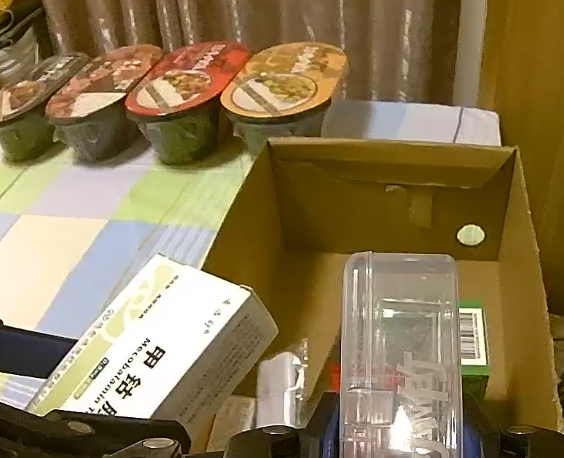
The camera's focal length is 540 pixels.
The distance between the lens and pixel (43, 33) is 1.618 m.
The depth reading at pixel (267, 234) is 0.474 m.
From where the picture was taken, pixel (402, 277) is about 0.122 m away.
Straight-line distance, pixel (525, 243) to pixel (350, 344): 0.275 m.
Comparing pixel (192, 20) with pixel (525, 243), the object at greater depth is pixel (192, 20).
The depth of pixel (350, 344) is 0.117 m.
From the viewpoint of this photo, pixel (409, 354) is 0.113 m away.
